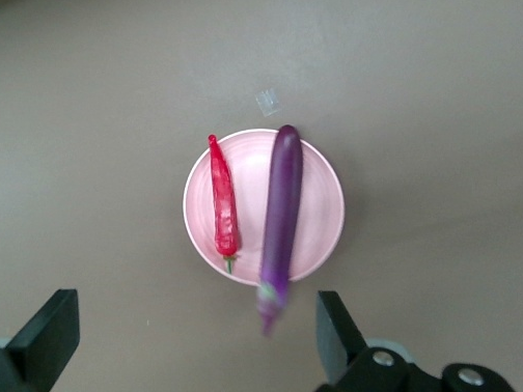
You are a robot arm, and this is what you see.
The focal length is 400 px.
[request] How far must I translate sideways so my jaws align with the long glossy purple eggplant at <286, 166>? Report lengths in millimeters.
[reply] 81 mm right, roughly.
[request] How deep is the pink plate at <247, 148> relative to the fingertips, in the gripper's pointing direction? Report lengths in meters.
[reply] 0.340 m more.
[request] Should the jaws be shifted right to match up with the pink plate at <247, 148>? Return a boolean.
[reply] true
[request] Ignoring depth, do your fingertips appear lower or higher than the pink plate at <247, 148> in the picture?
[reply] The fingertips are lower in the picture.
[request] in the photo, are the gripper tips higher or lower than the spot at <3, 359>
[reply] In the photo, the gripper tips appear higher than the spot at <3, 359>.
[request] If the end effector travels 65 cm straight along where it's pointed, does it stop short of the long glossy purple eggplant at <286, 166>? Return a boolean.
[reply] false
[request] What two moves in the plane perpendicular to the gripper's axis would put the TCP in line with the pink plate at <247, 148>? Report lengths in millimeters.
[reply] It's 38 mm right and 31 mm up.
